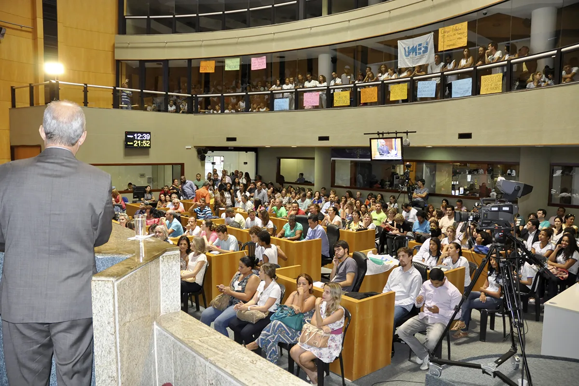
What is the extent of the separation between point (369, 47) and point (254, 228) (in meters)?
9.11

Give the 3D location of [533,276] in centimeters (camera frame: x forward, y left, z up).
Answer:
(641, -345, -118)

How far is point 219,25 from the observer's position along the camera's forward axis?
57.8ft

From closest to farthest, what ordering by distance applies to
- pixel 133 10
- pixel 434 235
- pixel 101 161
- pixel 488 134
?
1. pixel 434 235
2. pixel 488 134
3. pixel 101 161
4. pixel 133 10

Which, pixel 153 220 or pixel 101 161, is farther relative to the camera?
pixel 101 161

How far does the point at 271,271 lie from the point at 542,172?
28.0 ft

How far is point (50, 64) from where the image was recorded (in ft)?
50.0

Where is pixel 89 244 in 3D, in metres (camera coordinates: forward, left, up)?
(1.75, 0.77, -0.20)

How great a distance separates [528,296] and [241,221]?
559 cm

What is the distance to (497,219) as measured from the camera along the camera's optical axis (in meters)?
4.27

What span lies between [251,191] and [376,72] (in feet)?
18.1

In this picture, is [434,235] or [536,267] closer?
[536,267]

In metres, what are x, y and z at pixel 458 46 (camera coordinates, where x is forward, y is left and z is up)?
(11.32, -4.21, 3.66)

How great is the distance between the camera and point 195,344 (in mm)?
1889

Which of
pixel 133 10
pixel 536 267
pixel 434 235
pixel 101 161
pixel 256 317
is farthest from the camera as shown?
pixel 133 10

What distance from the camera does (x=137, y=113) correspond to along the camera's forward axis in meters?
15.7

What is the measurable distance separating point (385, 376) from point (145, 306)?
364 centimetres

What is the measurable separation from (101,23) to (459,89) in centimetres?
1371

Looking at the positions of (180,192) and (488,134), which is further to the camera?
(180,192)

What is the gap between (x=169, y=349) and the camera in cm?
207

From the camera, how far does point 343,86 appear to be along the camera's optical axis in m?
13.9

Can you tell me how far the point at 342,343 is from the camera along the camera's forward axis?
180 inches

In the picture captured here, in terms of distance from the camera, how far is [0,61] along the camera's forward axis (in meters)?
15.2
